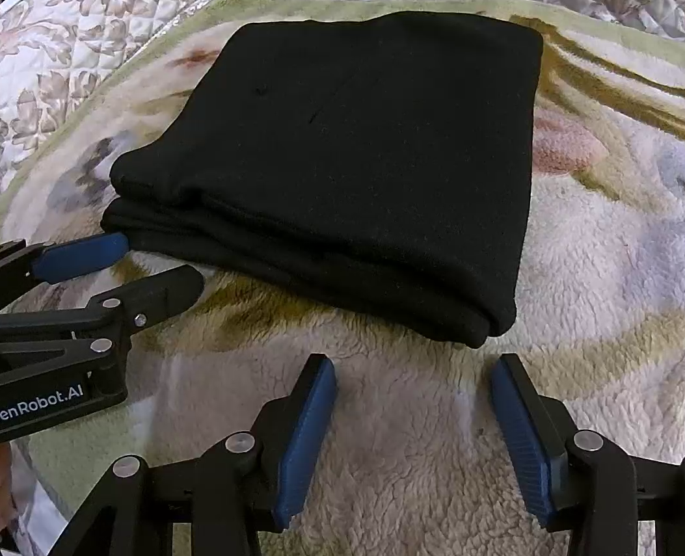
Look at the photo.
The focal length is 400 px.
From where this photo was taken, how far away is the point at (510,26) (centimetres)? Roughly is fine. Around 17cm
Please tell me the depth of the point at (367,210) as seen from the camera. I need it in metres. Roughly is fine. Around 0.12m
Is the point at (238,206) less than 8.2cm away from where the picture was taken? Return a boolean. False
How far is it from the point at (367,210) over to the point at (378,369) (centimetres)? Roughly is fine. Around 5cm
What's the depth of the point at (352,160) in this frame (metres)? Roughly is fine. Around 0.14m
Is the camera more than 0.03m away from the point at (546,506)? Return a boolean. True
